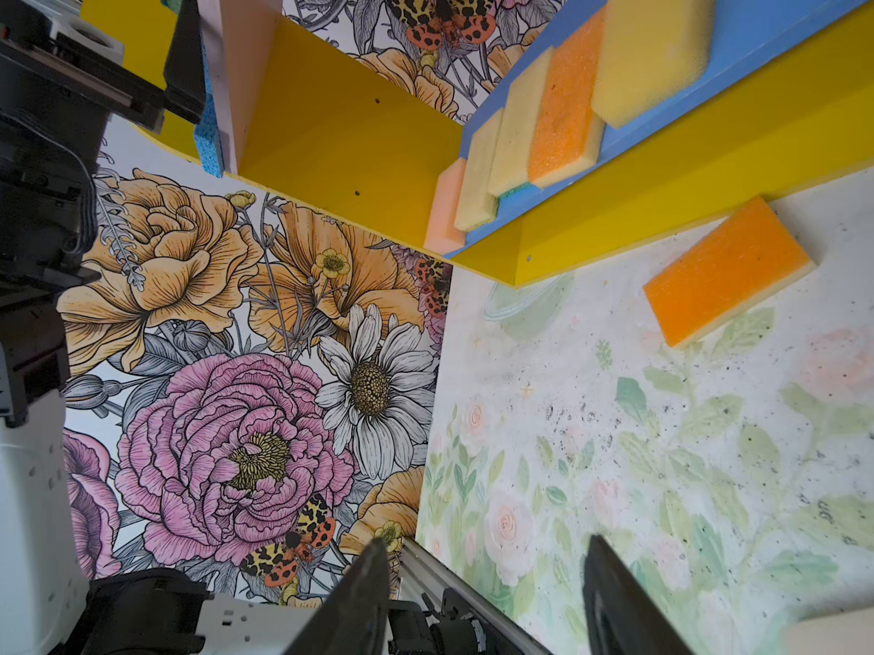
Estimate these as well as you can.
Operator: I'm curious how wide the orange sponge at (726,272) is. (in centimetres) Leave out the unit.
Robot: 7.0
